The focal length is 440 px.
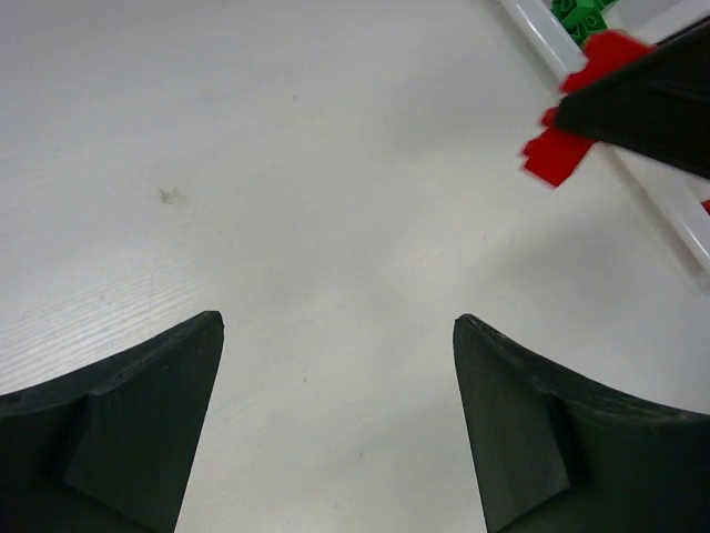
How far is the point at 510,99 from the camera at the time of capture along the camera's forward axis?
440 mm

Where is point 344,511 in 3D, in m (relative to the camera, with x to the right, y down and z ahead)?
(-0.004, 0.172, 0.310)

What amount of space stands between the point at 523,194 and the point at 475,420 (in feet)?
1.119

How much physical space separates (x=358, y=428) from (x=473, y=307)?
141 mm

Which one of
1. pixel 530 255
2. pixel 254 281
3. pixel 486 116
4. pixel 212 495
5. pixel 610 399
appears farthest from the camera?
pixel 486 116

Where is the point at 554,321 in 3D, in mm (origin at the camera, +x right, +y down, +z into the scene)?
(184, 44, 389)

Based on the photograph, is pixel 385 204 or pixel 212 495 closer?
pixel 212 495

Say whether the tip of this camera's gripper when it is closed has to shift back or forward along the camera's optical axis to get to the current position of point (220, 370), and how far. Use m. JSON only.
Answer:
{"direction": "forward", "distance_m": 0.164}

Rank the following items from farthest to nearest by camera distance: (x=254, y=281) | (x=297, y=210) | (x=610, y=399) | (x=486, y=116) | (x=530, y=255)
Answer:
1. (x=486, y=116)
2. (x=530, y=255)
3. (x=297, y=210)
4. (x=254, y=281)
5. (x=610, y=399)

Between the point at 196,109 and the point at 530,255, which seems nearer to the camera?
the point at 196,109

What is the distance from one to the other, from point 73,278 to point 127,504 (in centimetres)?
26.8

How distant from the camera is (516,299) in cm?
38.6

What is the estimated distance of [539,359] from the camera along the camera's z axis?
0.325 feet

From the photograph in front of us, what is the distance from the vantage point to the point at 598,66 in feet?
0.588

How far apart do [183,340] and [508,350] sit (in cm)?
8.4

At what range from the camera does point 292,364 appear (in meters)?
0.327

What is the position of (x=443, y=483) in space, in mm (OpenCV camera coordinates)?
(71, 162, 332)

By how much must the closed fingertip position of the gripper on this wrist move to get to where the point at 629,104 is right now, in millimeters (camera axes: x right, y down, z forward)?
(116, -83, 20)

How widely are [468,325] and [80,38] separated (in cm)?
39.5

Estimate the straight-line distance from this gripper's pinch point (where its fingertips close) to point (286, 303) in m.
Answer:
0.193

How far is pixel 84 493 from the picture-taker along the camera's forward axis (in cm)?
7.5

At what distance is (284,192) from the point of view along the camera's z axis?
0.358m

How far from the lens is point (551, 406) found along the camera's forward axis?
7.5cm

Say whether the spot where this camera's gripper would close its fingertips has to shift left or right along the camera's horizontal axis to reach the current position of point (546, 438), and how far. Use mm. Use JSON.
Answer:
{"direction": "right", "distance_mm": 41}

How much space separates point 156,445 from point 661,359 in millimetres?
461

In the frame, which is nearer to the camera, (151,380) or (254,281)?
(151,380)

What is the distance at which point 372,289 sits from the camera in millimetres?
356
